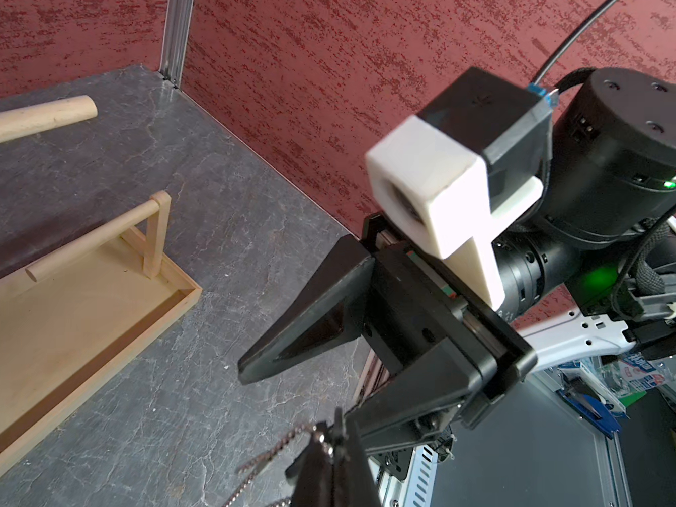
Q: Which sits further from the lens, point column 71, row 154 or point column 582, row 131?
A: Point column 71, row 154.
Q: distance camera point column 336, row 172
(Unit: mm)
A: Approx. 756 mm.
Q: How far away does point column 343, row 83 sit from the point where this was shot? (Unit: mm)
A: Approx. 646 mm.
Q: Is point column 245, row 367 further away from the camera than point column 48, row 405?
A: Nope.
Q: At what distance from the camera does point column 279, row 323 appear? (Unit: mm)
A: Approx. 159 mm.
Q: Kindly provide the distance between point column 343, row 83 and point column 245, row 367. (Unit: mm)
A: Approx. 610 mm.
